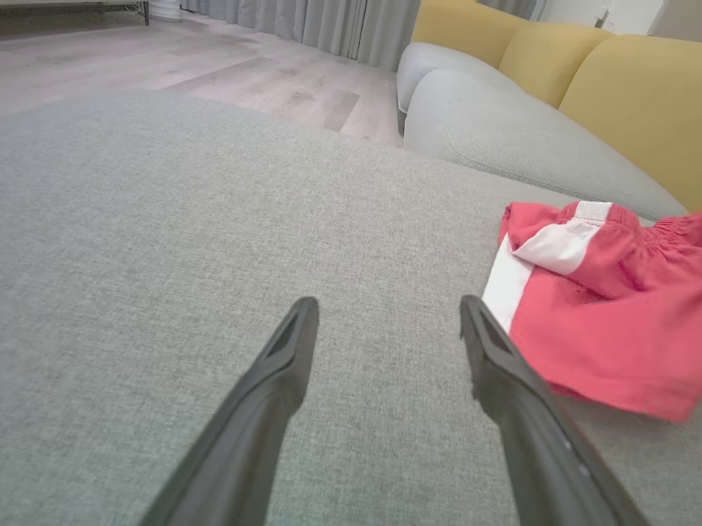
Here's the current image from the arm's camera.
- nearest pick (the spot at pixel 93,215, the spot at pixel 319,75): spot at pixel 93,215
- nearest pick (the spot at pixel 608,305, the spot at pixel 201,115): spot at pixel 608,305
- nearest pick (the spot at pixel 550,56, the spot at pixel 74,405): spot at pixel 74,405
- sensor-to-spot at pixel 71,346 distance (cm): 14.8
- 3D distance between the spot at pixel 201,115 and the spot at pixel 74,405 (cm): 30.7
